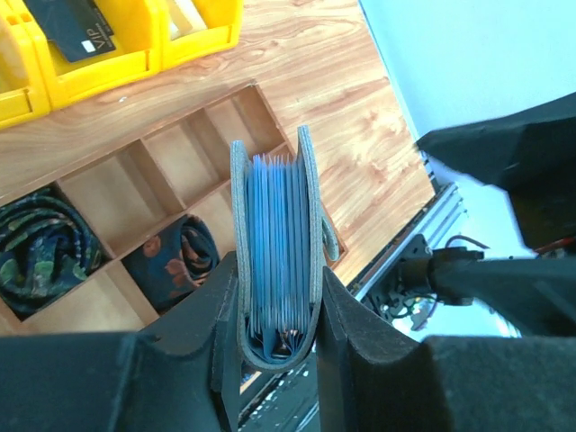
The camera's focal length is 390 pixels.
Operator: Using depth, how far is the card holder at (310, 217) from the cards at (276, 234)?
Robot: 1.1 centimetres
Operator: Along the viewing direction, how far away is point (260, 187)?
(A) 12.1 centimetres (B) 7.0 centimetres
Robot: (A)
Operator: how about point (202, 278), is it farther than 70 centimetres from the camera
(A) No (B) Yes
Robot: (A)
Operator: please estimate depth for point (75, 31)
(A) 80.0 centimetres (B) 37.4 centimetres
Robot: (B)
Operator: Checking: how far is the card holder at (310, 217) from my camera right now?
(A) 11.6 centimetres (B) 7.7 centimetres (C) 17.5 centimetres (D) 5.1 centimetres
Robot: (A)
